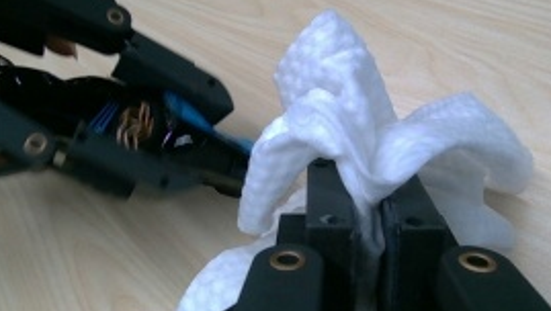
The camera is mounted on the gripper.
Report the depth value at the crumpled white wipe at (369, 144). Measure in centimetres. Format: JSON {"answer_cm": 9.2}
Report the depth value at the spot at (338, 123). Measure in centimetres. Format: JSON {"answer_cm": 9.0}
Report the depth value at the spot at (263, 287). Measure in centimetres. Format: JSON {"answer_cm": 6.3}
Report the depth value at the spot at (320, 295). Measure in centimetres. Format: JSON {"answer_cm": 6.1}
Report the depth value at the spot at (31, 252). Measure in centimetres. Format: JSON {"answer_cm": 22.4}
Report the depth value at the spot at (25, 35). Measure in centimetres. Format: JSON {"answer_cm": 16.7}
